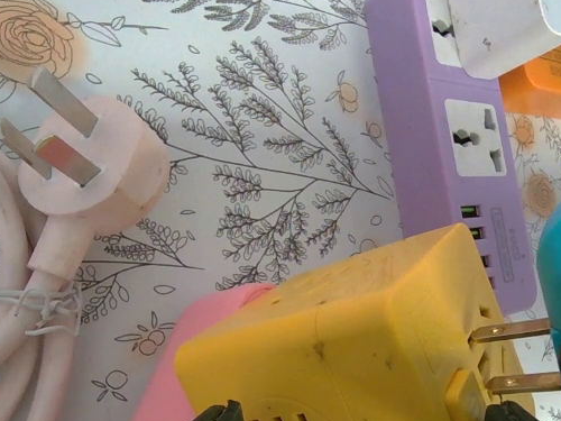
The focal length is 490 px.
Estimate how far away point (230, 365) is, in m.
0.096
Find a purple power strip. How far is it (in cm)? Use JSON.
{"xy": [419, 82], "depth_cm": 20.4}
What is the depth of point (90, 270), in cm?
14.7
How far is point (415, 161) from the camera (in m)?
0.211
